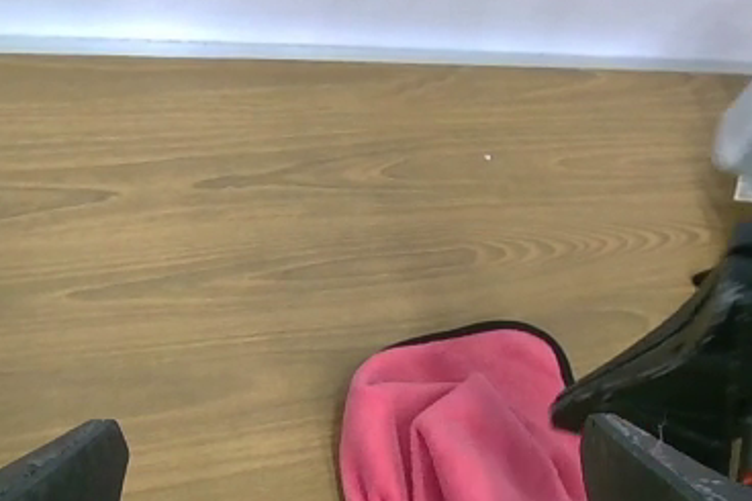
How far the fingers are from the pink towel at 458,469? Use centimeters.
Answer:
28.0 centimeters.
